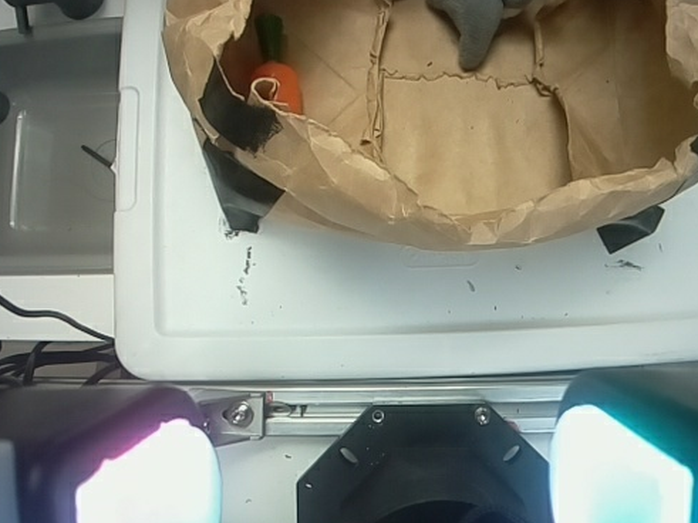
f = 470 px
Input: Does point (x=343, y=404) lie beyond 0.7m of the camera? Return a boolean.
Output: False
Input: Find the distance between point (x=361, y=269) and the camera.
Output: 0.286m.
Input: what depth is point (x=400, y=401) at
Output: 0.281m.
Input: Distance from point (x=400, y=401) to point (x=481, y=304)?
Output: 0.076m.
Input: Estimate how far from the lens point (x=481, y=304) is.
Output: 0.281m.
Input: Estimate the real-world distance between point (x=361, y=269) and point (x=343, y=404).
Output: 0.082m.
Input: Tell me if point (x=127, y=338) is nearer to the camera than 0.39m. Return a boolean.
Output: True
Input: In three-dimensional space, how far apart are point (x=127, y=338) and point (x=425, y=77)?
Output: 0.249m.
